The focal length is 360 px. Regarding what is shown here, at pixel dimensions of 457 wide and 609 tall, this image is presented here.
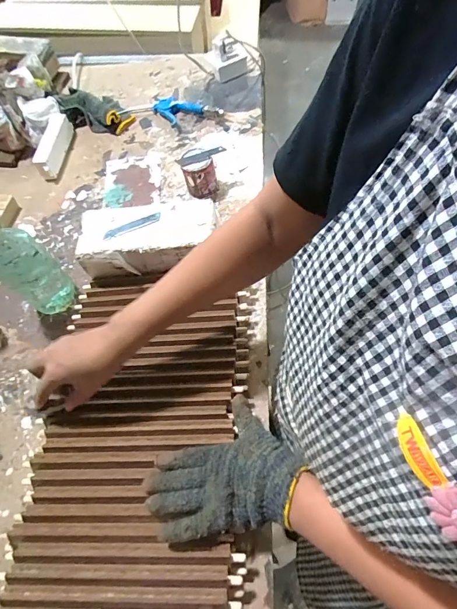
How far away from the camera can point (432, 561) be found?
227 mm

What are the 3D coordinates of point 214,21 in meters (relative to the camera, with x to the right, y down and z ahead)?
(-0.077, -1.603, 2.021)

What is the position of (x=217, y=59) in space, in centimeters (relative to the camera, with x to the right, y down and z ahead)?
(-3.2, -68.0, 99.1)

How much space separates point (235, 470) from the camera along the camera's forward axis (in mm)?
406

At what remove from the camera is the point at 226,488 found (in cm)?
39.4

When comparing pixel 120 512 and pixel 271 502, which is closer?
pixel 271 502

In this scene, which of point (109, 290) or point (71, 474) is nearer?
point (71, 474)

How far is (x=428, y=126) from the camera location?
18.4cm

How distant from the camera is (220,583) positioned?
391 millimetres

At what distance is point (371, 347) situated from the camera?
233mm

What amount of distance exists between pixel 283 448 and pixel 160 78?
106.9cm

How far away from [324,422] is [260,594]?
27.7 cm

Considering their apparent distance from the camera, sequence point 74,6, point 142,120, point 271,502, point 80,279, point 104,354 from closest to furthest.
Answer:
point 271,502, point 104,354, point 80,279, point 142,120, point 74,6

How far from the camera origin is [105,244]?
57.0cm

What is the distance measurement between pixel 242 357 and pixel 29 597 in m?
0.37

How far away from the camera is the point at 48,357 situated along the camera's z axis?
0.44 m

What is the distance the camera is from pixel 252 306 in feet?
1.98

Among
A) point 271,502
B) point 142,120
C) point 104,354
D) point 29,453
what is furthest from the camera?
point 142,120

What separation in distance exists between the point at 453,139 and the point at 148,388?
1.450ft

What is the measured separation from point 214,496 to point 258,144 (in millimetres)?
723

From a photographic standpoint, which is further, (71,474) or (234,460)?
(71,474)

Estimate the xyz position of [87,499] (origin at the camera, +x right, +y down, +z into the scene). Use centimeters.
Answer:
(-17.6, 24.3, 44.6)

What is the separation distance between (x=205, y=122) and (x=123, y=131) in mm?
217
